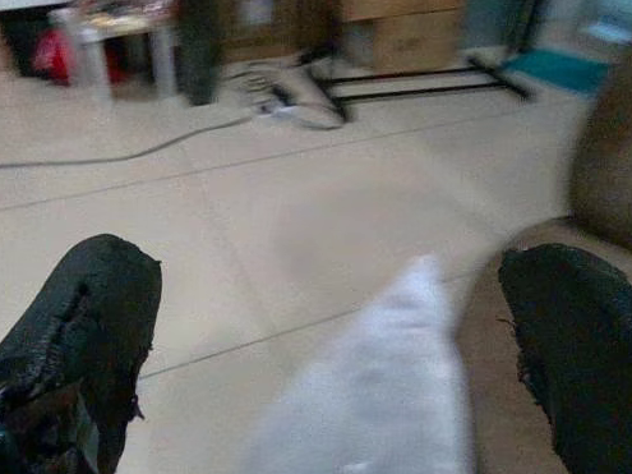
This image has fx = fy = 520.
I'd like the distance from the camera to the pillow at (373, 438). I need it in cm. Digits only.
39.8
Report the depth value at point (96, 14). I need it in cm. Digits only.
130.7
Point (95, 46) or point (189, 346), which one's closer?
point (189, 346)
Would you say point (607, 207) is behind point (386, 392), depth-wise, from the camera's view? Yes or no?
Yes.
